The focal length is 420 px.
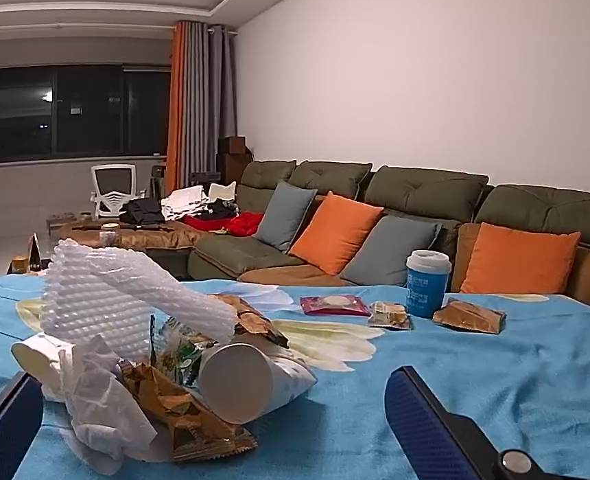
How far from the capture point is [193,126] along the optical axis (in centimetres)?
377.3

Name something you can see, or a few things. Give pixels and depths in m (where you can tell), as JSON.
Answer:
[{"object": "white foam net", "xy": [127, 294]}, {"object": "blue can", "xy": [425, 281], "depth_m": 0.496}, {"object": "cup", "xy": [241, 382], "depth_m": 0.252}]

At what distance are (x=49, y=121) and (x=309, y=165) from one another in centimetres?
322.4

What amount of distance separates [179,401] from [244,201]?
2896mm

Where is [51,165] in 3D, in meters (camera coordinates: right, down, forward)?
(-2.695, -0.884, 4.112)

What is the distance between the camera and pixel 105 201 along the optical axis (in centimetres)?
361.9

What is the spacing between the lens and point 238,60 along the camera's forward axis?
3.910 m

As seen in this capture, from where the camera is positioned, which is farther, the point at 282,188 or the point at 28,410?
the point at 282,188

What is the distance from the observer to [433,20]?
6.374 ft

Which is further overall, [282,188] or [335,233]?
[282,188]

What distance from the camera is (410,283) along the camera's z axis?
0.511m

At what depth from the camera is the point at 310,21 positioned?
2.881 meters

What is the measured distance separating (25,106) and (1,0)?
1.628m

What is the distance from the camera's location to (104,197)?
363.7cm

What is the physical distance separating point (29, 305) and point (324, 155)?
2.508 metres

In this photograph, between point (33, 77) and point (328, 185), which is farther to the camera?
point (33, 77)

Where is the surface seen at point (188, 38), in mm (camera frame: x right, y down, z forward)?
(-937, -1934, 3607)

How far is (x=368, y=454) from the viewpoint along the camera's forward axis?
0.795 feet
